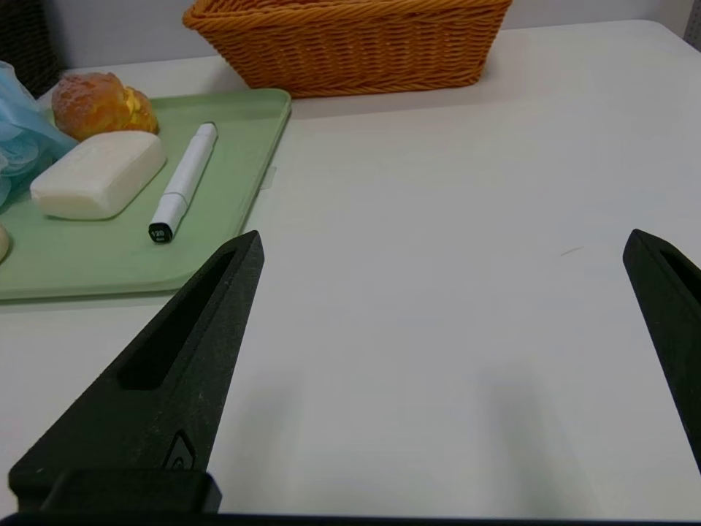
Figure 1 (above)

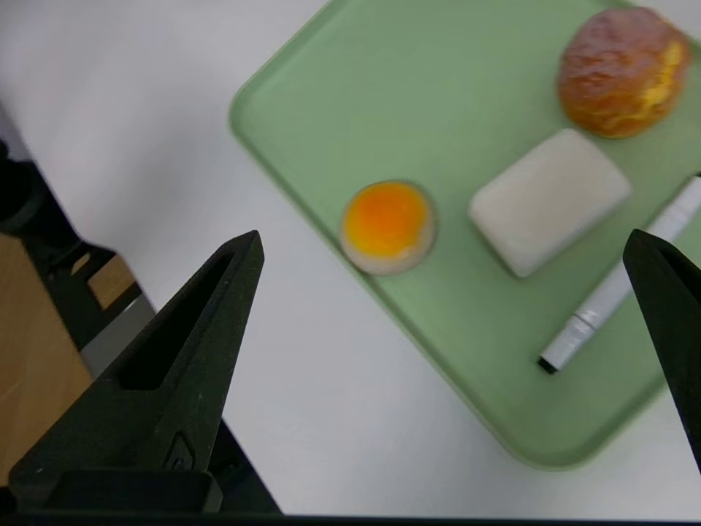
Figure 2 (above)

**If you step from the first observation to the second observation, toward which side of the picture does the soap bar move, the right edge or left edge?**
right edge

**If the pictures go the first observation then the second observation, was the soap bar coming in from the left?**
yes

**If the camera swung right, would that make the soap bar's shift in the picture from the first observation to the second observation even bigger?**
no

